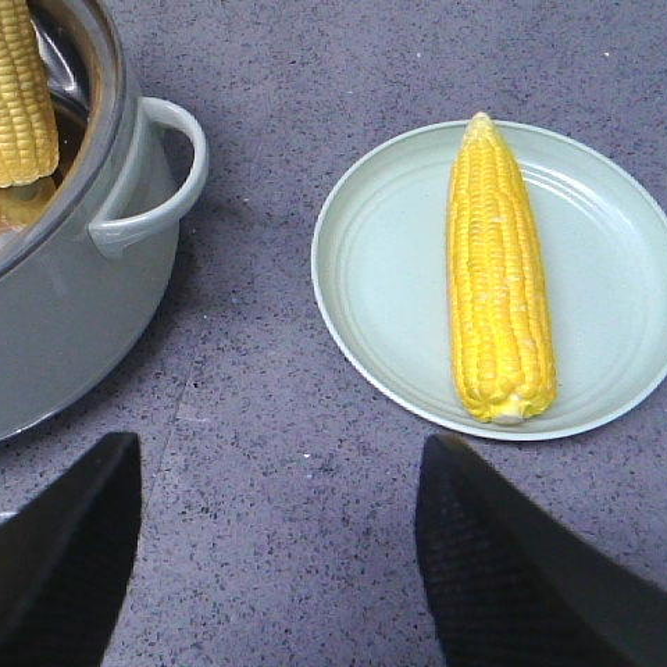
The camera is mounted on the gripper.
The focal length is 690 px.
**Which one is less far from the gripper tips: the green plate or the corn at x=502, y=348?**
the corn

